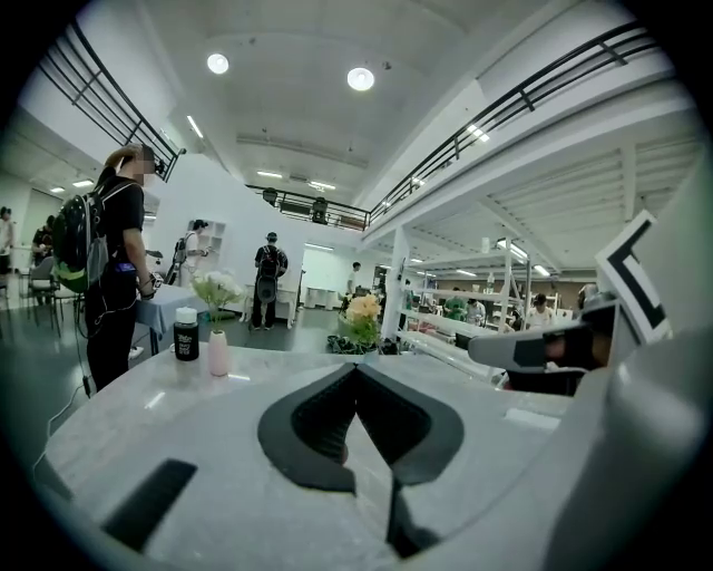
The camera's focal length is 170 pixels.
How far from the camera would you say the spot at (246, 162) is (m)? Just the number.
4.682
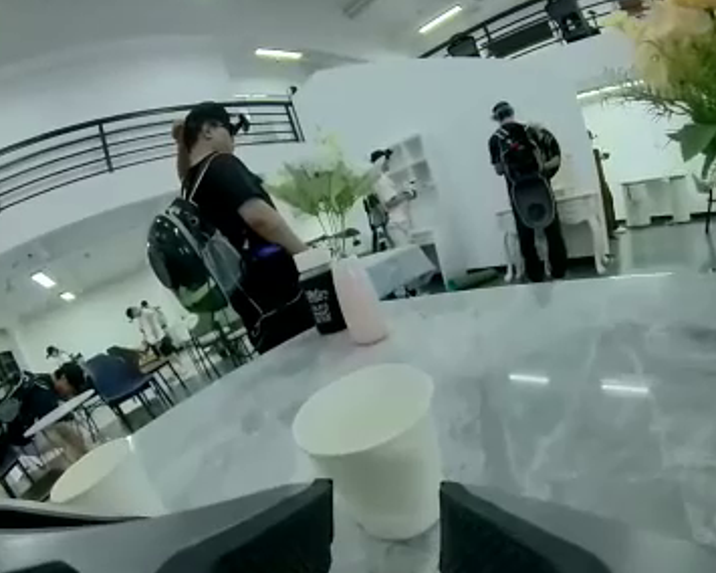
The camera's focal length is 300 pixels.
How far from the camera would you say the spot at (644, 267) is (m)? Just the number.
2.194
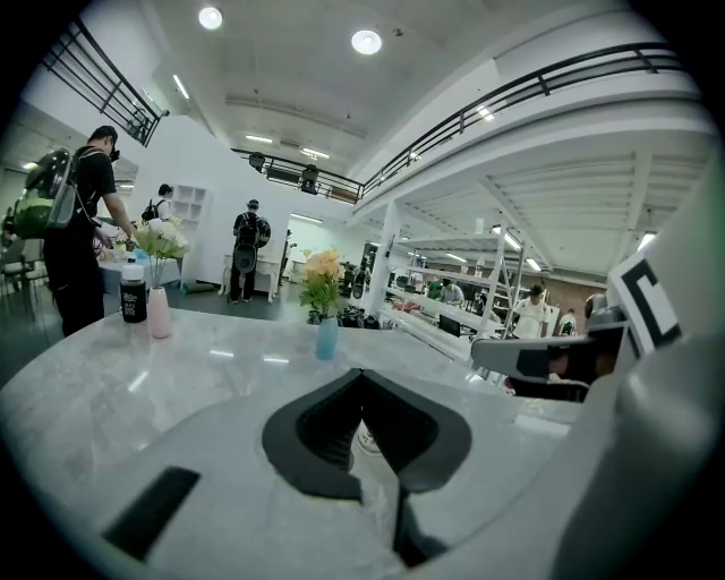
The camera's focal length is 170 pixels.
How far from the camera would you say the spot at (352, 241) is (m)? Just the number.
5.845
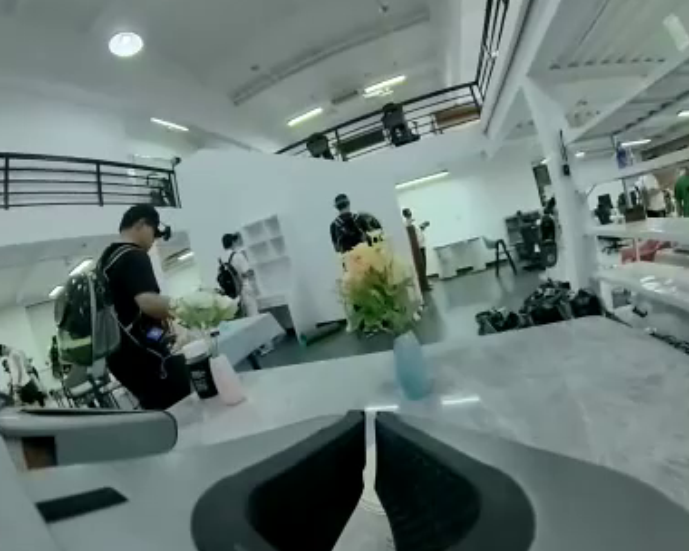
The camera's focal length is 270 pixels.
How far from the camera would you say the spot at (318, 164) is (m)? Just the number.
3.897
